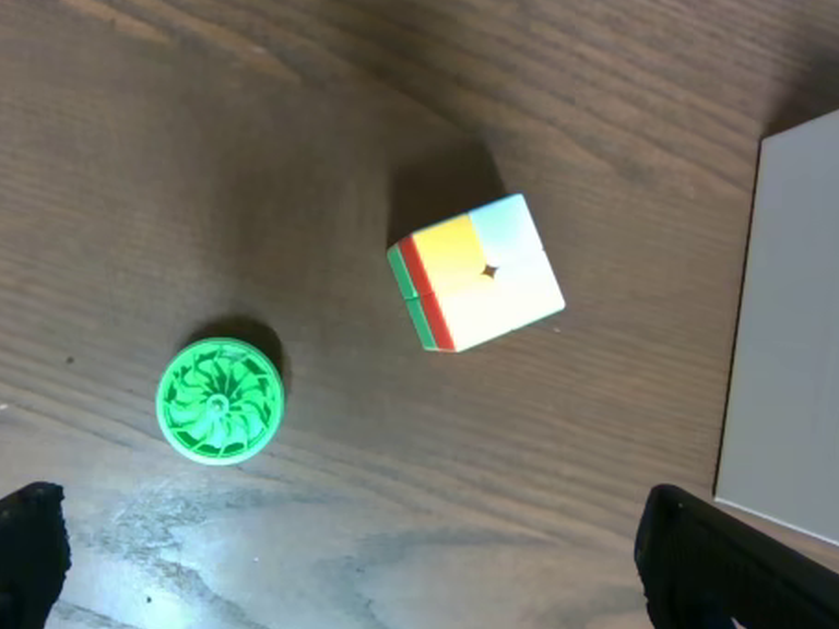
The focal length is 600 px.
Operator: A mislabeled point sits on the green round toy although it was supposed to mark the multicoloured cube at <472, 270>. Is the mistake an offset to the left or right?
Robot: left
Operator: From the camera's view, a person staring at the green round toy hears 'look at the multicoloured cube at <472, 270>'. Which way do they turn, right or left?
Robot: right
